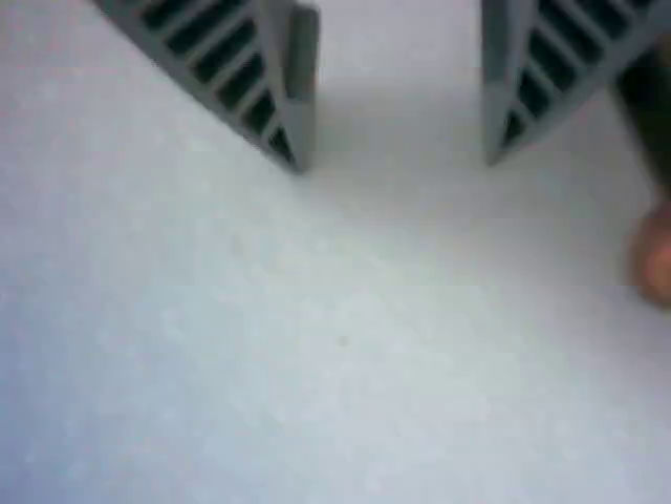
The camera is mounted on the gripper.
[INFO] farther object (the spot at pixel 94,45 | the spot at pixel 141,306): The spot at pixel 141,306
[INFO] more distant of the spot at pixel 157,191 / the spot at pixel 518,294: The spot at pixel 518,294
[INFO] sensor-to-spot at pixel 632,382 distance: 6.4 in
